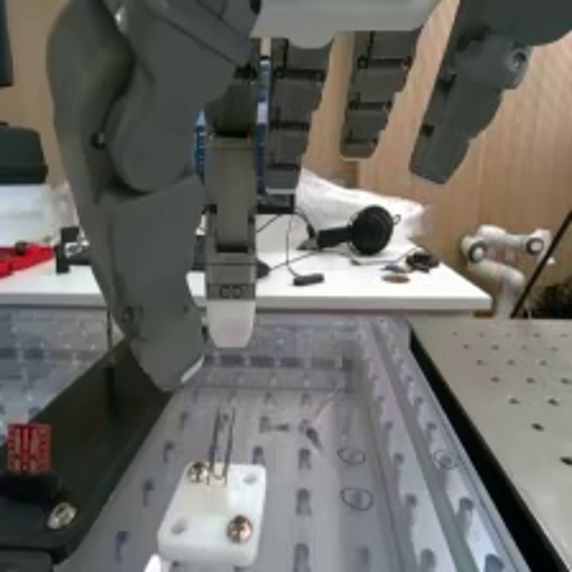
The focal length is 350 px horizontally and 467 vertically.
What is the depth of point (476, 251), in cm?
222.1
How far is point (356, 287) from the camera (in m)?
0.685
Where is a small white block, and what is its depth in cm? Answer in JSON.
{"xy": [220, 517], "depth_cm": 14.5}
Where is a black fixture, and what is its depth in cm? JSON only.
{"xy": [108, 414], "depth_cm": 20.4}
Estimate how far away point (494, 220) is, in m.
2.431
